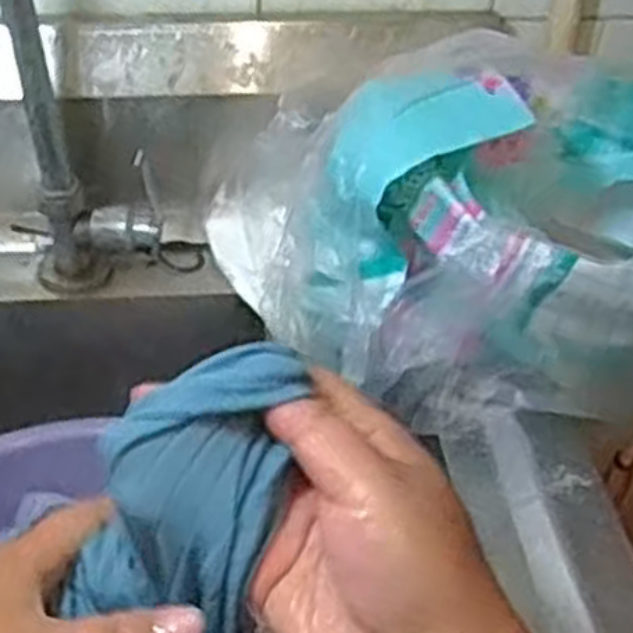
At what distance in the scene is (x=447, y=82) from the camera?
542mm

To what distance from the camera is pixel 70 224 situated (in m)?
0.625

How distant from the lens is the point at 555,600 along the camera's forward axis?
0.476m

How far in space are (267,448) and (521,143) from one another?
0.323 metres

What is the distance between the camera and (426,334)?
0.537 meters

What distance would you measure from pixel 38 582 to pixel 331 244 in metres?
0.261

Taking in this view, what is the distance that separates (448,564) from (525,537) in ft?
0.603

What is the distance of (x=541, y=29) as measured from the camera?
70.4cm

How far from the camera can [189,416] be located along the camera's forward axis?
0.357 meters

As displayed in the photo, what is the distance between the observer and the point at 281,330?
2.019ft

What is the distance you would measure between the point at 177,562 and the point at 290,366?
0.267ft

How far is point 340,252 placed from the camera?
1.835 feet

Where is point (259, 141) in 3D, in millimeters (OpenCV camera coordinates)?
(-35, -106, 633)

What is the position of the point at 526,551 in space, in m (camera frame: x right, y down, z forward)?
(0.098, 0.111, 0.496)

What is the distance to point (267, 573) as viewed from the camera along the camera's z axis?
1.197 ft

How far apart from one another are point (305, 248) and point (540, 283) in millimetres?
138

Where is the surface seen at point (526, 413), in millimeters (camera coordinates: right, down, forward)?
(112, 53, 567)
